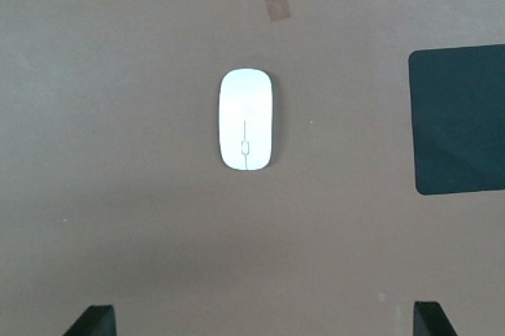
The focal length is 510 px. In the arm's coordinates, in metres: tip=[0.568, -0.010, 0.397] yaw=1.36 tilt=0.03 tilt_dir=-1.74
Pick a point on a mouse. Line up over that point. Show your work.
Mouse: at (247, 103)
Going straight down, the gripper lands at: (302, 145)
Offset right in the picture: about -0.059 m
Offset up in the picture: about 0.050 m
Picture right, in the arm's axes = (cos(yaw), sin(yaw)) = (cos(1.36), sin(1.36)) = (0.209, 0.978)
Picture up, in the arm's axes = (-sin(yaw), cos(yaw)) = (-0.978, 0.209)
Move = offset right * picture right + offset up * picture up = -0.059 * (0.209, 0.978) + 0.050 * (-0.978, 0.209) = (-0.061, -0.047) m
Target = tip + move = (0.568, -0.010) + (-0.061, -0.047) = (0.507, -0.057) m
Distance to move = sqrt((-0.061)^2 + (-0.047)^2) = 0.077 m
Lined up to begin with (within 0.02 m)? 0.077 >= 0.02, so no
